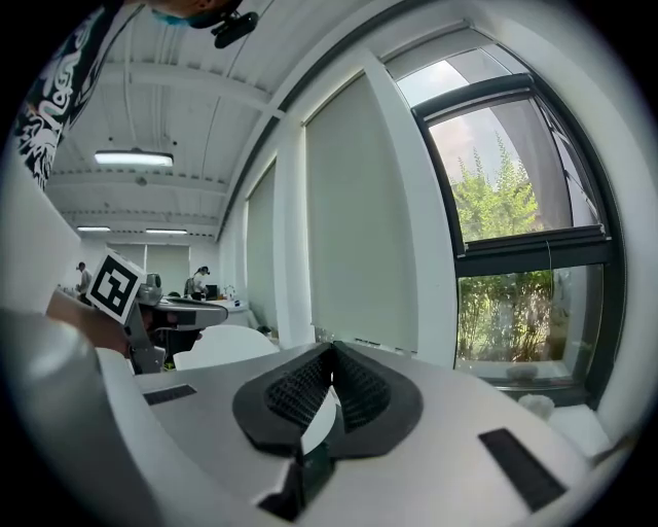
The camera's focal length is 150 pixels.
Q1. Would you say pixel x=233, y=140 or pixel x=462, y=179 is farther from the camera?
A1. pixel x=233, y=140

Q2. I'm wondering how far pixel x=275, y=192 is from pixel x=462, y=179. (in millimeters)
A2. 1355 mm

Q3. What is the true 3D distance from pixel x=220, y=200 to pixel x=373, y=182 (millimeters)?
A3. 3463 mm

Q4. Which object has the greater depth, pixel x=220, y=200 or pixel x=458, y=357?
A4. pixel x=220, y=200

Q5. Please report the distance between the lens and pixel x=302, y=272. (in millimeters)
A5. 1192 mm

